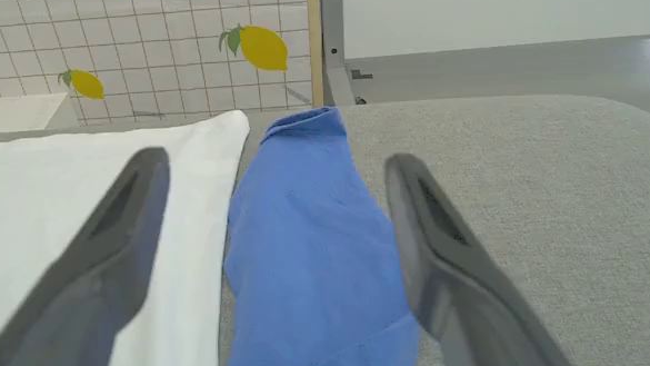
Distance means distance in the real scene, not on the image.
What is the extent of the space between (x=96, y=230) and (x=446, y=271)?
5.4cm

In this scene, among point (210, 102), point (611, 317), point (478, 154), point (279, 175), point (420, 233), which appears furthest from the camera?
point (210, 102)

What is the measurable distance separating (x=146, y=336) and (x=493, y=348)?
0.253 meters

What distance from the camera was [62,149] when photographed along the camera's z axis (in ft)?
1.429

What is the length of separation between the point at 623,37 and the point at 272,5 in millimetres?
763

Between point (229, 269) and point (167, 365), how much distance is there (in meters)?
0.065

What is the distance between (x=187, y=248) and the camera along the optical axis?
34.0 cm

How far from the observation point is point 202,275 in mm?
324

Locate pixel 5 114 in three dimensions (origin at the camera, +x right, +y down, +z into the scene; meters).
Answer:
(-0.579, -0.121, 0.930)

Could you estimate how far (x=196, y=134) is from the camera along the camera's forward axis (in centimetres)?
44.8

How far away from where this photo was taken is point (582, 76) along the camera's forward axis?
48.58 inches

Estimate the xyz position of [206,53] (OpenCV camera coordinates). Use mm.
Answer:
(-210, -229, 947)

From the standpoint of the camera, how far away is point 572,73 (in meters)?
1.243

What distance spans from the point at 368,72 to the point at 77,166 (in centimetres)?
95.1

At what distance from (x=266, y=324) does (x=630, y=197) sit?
0.261m

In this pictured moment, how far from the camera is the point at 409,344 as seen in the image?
26.0 cm

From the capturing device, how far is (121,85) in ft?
3.198

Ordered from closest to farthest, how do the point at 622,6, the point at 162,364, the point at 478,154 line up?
1. the point at 162,364
2. the point at 478,154
3. the point at 622,6

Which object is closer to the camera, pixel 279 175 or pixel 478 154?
pixel 279 175

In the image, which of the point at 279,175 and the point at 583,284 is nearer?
the point at 583,284

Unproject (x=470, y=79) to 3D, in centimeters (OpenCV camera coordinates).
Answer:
(32.1, -23.0, 124.1)

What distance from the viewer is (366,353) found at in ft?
0.813

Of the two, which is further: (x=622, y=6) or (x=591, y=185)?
(x=622, y=6)
